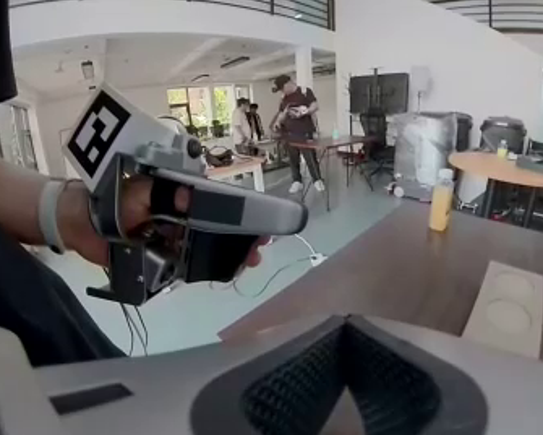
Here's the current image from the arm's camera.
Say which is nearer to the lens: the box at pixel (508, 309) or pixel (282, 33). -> the box at pixel (508, 309)
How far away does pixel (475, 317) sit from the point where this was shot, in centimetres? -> approx. 28.0cm
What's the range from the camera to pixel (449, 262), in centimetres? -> approx. 49.5cm
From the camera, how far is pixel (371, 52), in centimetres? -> approx. 377.7cm
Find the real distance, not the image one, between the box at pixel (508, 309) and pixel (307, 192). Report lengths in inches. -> approx. 123.4in
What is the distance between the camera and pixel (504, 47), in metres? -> approx. 1.963m
